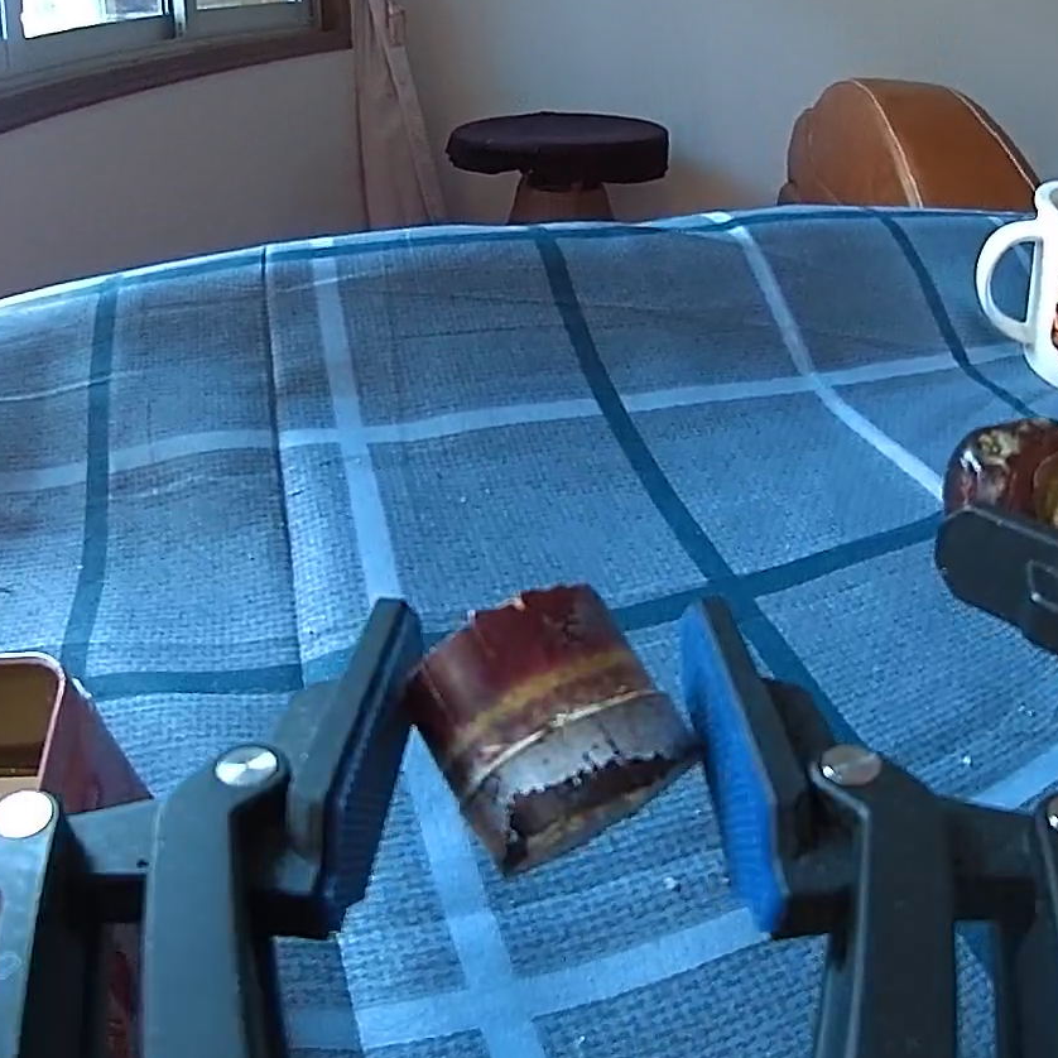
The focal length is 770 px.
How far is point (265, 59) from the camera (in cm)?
167.6
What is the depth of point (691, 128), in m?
2.273
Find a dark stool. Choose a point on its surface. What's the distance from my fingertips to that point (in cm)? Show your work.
Where the fingertips would meet: pixel (546, 624), depth ≈ 13.1 cm
Dark stool: pixel (567, 154), depth ≈ 187.7 cm
Ahead = object depth - fingertip depth = 187.7 - 13.1 = 174.6 cm
Right of the fingertips ≈ 5.0 cm
Down from the fingertips ≈ -71.5 cm
Straight-line distance = sqrt(ahead^2 + right^2 + down^2) = sqrt(174.6^2 + 5.0^2 + (-71.5)^2) = 188.7 cm
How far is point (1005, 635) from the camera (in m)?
0.205
